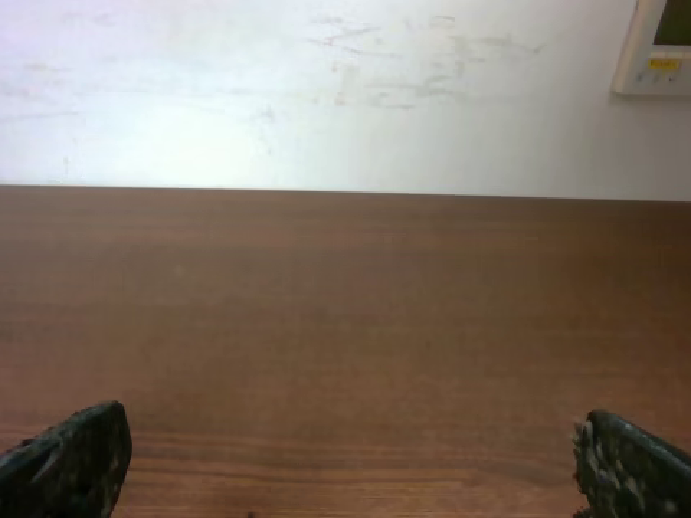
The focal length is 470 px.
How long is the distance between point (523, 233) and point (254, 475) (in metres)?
0.41

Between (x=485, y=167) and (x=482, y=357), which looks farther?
(x=485, y=167)

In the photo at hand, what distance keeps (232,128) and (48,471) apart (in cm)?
56.2

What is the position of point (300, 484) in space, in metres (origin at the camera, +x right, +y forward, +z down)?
(-0.026, 0.268, 0.129)

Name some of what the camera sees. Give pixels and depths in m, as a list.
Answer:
- white wall (334, 87): 0.562 m

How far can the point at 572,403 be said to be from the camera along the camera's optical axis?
1.055ft

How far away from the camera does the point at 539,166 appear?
2.008ft

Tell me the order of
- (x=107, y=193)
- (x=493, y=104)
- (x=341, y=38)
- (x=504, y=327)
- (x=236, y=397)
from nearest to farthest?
(x=236, y=397), (x=504, y=327), (x=341, y=38), (x=493, y=104), (x=107, y=193)

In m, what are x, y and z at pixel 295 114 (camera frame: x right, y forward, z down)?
(-0.061, 0.579, -0.179)

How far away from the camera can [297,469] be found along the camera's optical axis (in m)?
0.28

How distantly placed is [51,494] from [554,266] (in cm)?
48.5

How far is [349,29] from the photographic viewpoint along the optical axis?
0.53m

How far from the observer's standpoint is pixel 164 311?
400 mm

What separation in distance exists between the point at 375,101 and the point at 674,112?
0.38 meters

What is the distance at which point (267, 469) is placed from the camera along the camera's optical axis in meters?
0.28

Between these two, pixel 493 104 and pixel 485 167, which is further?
pixel 485 167

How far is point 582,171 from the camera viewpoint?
61.6 cm

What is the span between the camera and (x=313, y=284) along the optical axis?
442 millimetres
